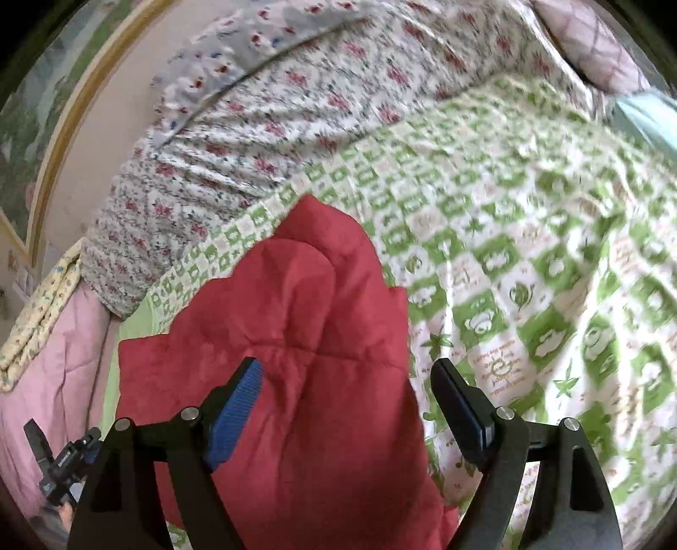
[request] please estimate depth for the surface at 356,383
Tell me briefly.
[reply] Roughly 13.1 centimeters from the viewpoint.
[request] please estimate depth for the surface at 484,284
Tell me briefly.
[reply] Roughly 19.9 centimeters from the viewpoint.
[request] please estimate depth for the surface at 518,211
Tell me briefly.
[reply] Roughly 21.7 centimeters from the viewpoint.
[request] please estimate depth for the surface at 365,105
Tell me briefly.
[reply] Roughly 45.4 centimeters from the viewpoint.
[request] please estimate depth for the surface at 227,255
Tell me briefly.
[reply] Roughly 56.2 centimeters from the viewpoint.
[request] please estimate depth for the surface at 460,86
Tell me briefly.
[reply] Roughly 40.6 centimeters from the viewpoint.
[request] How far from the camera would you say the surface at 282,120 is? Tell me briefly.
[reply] Close to 46.4 centimeters.
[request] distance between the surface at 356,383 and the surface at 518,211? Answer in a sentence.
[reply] I'd say 23.5 centimeters.
